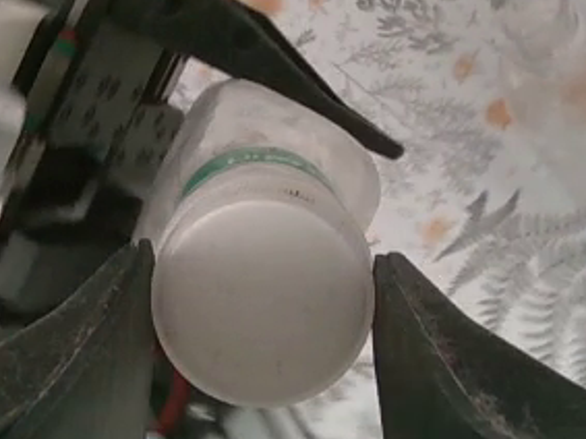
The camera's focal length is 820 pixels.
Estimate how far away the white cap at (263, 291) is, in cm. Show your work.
True span ≈ 4.2 cm
Endpoints: (251, 404), (277, 165)
Span in pixels = sqrt((277 - 251)^2 + (404 - 165)^2) = 240 px
Distance from the camera = focal length * true span / span in pixels = 820 * 4.2 / 240 = 14.3 cm
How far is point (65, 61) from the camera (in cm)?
21.9
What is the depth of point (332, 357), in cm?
14.1
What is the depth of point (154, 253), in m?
0.14
